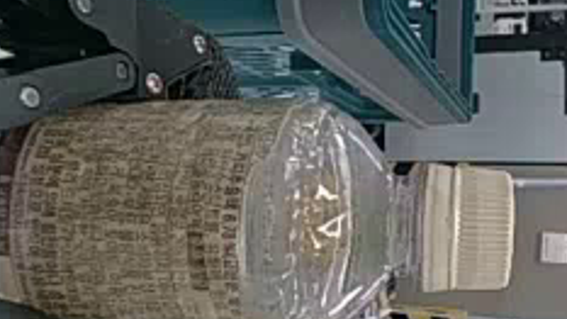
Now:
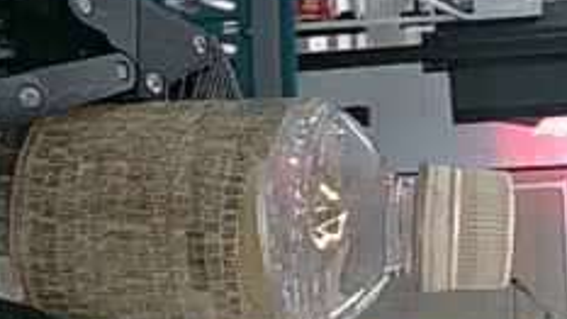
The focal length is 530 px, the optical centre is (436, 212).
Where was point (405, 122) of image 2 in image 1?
[508, 112]
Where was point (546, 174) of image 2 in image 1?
out of view
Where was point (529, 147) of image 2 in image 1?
out of view
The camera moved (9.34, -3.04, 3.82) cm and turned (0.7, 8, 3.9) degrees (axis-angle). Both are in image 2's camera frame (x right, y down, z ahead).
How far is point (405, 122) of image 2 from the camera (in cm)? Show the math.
Match in image 1: (508, 112)
Lens distortion: small
Without the rotation = (508, 112) rotated by (-0.7, -8, -3.9) degrees = (427, 117)
Disparity in x = 427 - 405 = 22 px
Pixels from centre = 427 - 436 = -9 px
Depth = (focal length * move right - pixels from centre * move ahead) / disparity = (530 * 9.34 - (-9) * 3.82) / 22 = (4950.2 - (-34.38)) / 22 = 4984.58 / 22 = 226.6 cm
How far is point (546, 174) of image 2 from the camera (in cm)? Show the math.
Match in image 1: out of view, so can't triangulate
Depth by eye: about 223.5 cm
